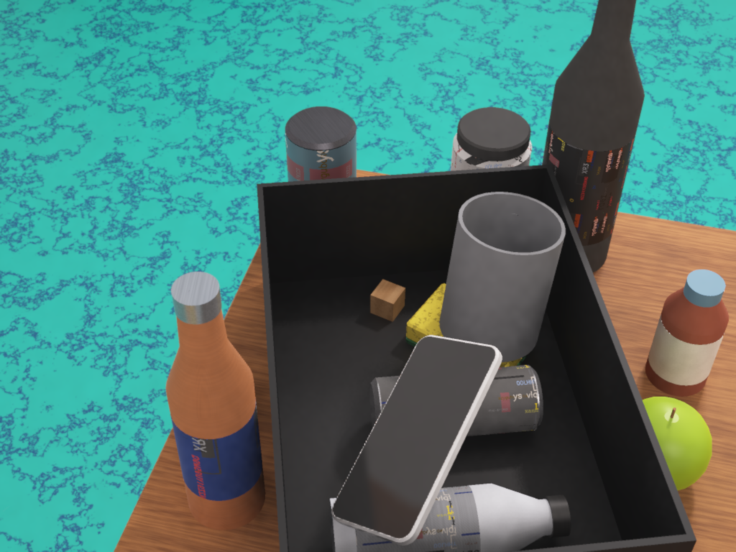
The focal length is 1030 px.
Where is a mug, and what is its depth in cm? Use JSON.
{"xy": [499, 279], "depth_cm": 80.7}
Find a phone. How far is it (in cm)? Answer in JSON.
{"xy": [416, 438], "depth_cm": 72.3}
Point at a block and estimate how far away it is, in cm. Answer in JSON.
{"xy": [387, 300], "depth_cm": 92.6}
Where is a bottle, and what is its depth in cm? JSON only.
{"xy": [688, 335], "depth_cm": 83.3}
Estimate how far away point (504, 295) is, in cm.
81.5
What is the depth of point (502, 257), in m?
0.794
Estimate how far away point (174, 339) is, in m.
2.070
